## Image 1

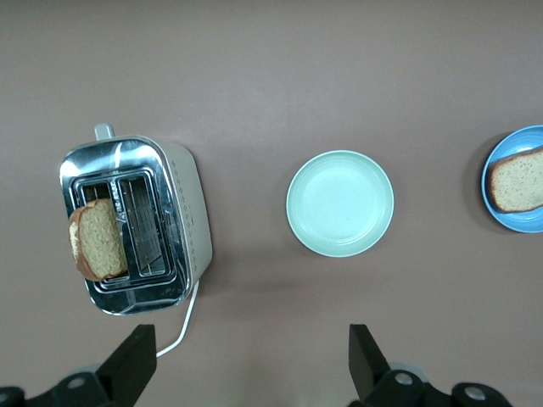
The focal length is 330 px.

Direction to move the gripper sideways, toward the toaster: left.
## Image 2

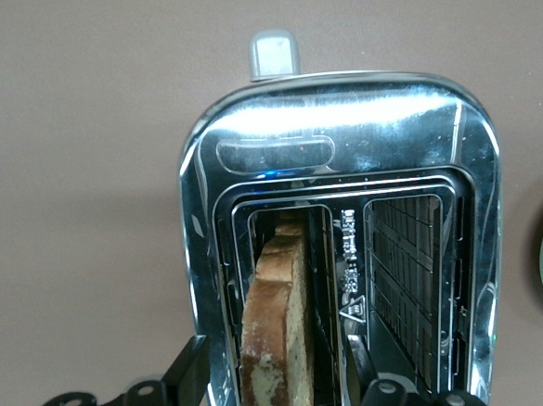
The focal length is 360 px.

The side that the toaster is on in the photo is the right.
